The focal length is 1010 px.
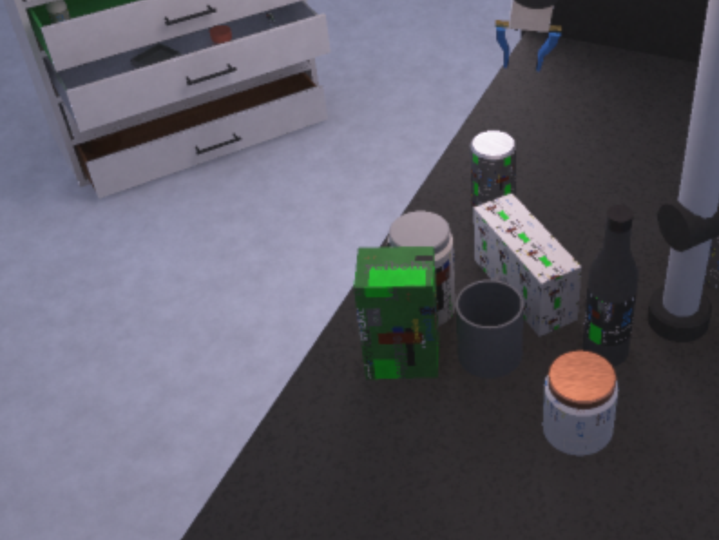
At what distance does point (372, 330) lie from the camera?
121.7 centimetres

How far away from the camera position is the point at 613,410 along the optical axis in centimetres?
112.5

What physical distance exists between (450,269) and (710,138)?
1.223ft

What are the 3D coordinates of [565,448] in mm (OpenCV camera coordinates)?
(238, 207, 1154)

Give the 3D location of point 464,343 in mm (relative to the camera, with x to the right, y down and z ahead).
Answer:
(129, 91, 1240)

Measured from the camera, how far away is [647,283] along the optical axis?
135.3cm

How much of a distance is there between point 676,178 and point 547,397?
21.67 inches

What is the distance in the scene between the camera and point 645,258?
1.389m

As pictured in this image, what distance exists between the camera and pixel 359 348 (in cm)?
131.9

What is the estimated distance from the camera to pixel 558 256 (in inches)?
49.88

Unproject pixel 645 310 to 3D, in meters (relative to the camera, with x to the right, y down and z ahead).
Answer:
(0.381, 0.056, 1.317)

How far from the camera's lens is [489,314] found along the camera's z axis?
1296 mm

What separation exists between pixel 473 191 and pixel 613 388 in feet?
1.464

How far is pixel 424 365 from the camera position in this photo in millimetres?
1254

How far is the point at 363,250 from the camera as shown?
3.982 ft
